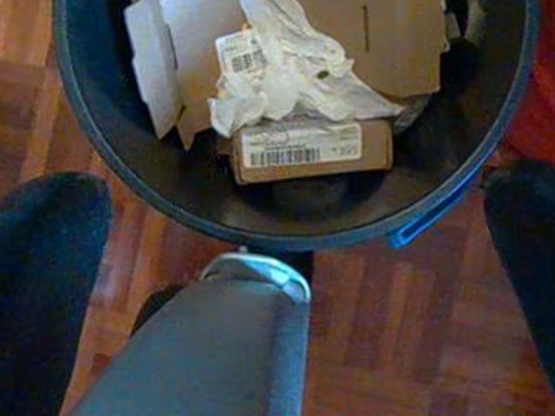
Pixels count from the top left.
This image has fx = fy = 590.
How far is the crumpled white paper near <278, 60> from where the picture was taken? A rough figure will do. Roughly 42 cm from the viewpoint.
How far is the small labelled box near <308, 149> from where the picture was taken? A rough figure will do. Roughly 42 cm from the viewpoint.
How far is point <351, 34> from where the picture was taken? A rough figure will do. Roughly 41 cm from the viewpoint.
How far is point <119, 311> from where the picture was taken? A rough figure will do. Roughly 67 cm from the viewpoint.
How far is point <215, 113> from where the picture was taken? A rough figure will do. Roughly 42 cm from the viewpoint.
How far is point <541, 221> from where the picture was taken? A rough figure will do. Roughly 8 cm from the viewpoint.
